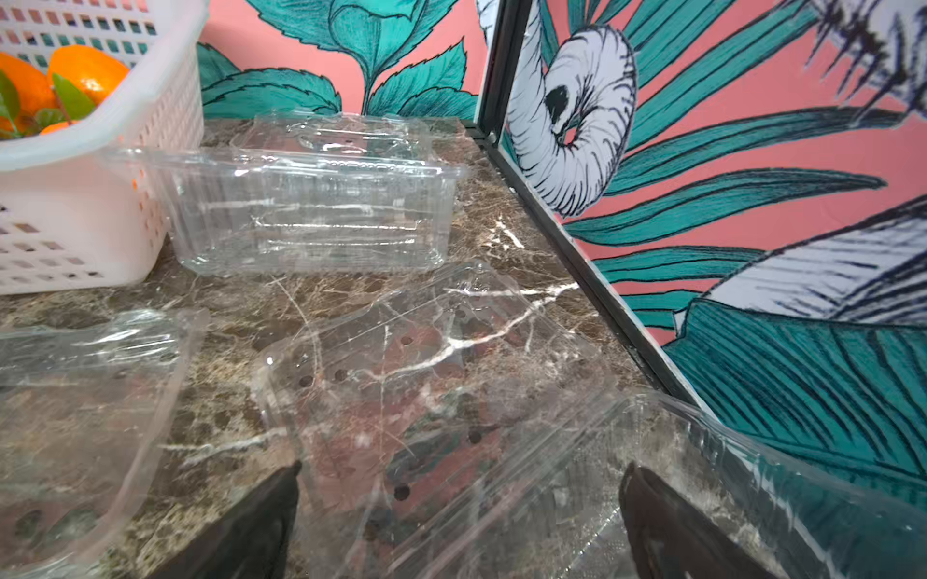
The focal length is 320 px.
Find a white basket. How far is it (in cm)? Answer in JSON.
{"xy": [82, 222], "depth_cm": 16.1}
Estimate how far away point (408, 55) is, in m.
0.415
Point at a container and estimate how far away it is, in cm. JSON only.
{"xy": [91, 382], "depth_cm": 17.3}
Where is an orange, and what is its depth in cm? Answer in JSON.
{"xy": [91, 69], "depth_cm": 24.8}
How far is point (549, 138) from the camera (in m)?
0.413
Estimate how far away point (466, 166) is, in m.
0.374
